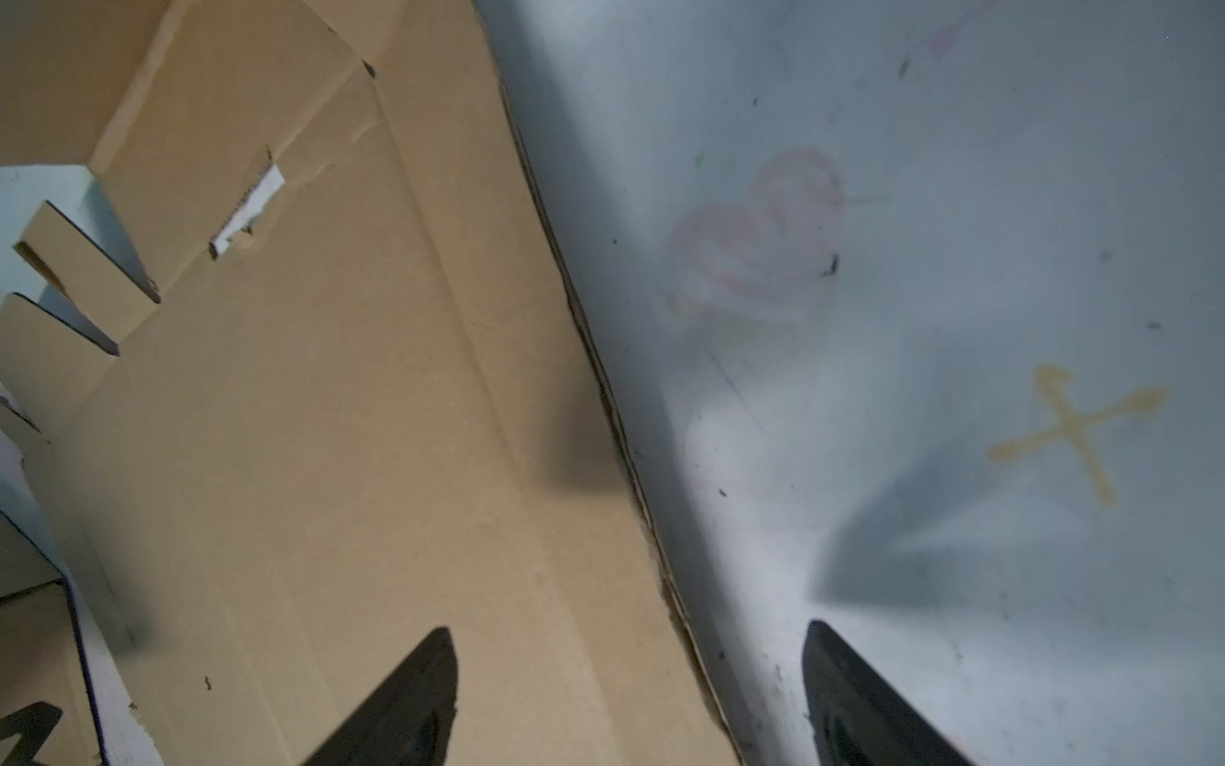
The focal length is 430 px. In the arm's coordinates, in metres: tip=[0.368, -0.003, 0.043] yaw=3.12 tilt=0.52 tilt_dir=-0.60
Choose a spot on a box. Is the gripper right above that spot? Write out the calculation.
Box: at (329, 472)
Spot straight below the gripper: (665, 572)
Gap right in the image ≈ -0.142 m
Gap up in the image ≈ 0.007 m
Image right, in the arm's axes = (cos(yaw), sin(yaw)) = (cos(3.12), sin(3.12)) = (-1.000, 0.022)
Image up, in the arm's axes = (-sin(yaw), cos(yaw)) = (-0.022, -1.000)
Move = gap right · image right + gap up · image up = -0.142 · (-1.000, 0.022) + 0.007 · (-0.022, -1.000) = (0.142, -0.010) m
Target = tip + move = (0.368, -0.003) + (0.142, -0.010) = (0.510, -0.013) m
Length of the move = √(0.142² + (-0.010)²) = 0.142 m
Lined up (within 0.02 m)? 0.142 ≥ 0.02, so no
